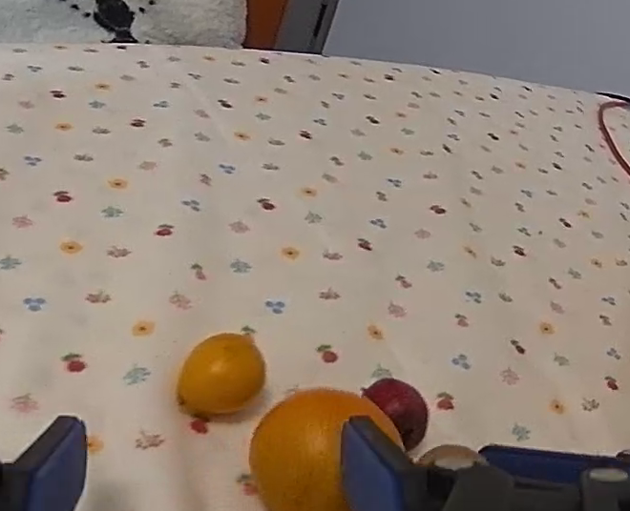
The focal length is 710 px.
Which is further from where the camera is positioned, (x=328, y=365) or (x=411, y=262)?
(x=411, y=262)

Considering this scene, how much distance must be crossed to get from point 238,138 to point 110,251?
0.364 feet

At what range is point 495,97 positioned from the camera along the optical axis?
498 millimetres

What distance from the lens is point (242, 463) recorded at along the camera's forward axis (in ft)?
0.663

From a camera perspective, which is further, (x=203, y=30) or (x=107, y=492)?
(x=203, y=30)

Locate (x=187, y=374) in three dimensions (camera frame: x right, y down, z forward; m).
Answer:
(-0.037, 0.035, 0.206)

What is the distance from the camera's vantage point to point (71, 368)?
0.209m

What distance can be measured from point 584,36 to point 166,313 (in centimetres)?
118.6

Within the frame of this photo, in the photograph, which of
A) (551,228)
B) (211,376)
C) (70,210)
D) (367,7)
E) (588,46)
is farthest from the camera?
(367,7)

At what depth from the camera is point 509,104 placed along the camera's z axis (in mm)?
493

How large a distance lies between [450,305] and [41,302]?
0.526 feet

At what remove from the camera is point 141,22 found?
0.680 metres

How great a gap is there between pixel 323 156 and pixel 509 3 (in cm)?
118.6

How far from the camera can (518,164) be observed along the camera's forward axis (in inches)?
16.53

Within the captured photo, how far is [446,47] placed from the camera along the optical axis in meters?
1.559

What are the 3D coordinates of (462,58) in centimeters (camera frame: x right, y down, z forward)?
(33.4, -43.3, 151.3)

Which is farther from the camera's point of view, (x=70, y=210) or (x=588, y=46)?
(x=588, y=46)

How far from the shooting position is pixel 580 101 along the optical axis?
0.553 meters

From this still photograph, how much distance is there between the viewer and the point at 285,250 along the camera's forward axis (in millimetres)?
287

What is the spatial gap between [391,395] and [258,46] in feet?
2.163

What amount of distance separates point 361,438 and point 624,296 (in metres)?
0.247

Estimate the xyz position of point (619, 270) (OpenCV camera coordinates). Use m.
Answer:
(0.165, 0.007, 0.358)

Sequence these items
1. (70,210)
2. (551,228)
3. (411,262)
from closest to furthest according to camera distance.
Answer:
(70,210) < (411,262) < (551,228)
